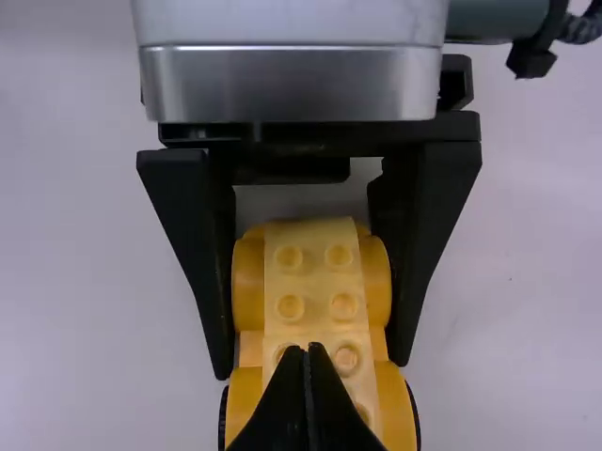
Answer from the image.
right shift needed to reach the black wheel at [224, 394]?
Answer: No
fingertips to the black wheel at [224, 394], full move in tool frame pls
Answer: 2.6 cm to the left / 2.6 cm down / 1.2 cm forward
